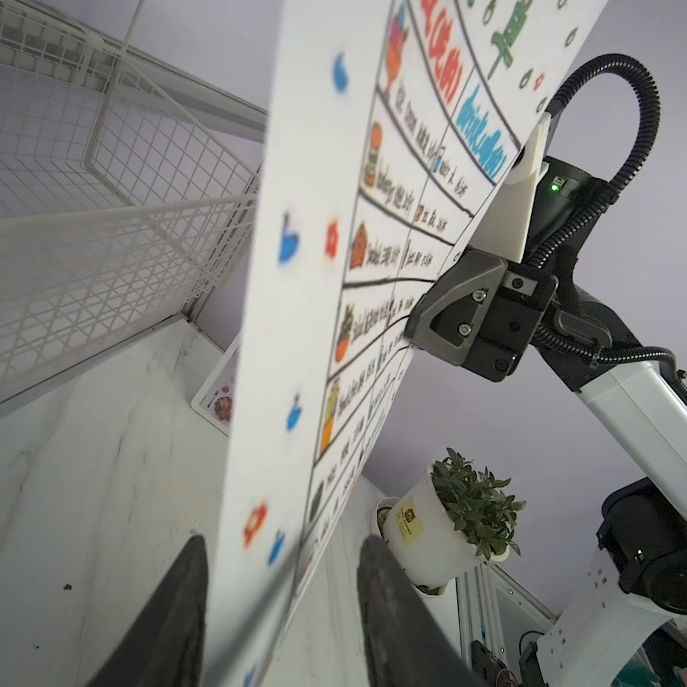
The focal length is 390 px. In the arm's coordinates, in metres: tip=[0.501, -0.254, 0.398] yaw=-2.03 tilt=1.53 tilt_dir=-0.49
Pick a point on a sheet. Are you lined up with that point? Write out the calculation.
Sheet: at (416, 87)
Where the gripper would land if lowered vertically: (292, 556)
Offset right in the image ≈ -0.030 m (measured in the arm's xy plane; from this camera angle, the point appears right of the landing spot)
Offset up in the image ≈ 0.029 m
Image right, in the arm's axes = (cos(yaw), sin(yaw)) = (cos(-2.03), sin(-2.03)) = (-0.443, -0.896)
Image up, in the arm's axes = (-sin(yaw), cos(yaw)) = (0.896, -0.443)
Move = offset right × image right + offset up × image up = -0.030 × (-0.443, -0.896) + 0.029 × (0.896, -0.443) = (0.039, 0.014) m
Goal = tip + move = (0.501, -0.254) + (0.039, 0.014) = (0.540, -0.240) m
Distance to move = √(0.039² + 0.014²) = 0.041 m
Lined up (within 0.02 m)? 0.041 ≥ 0.02, so no
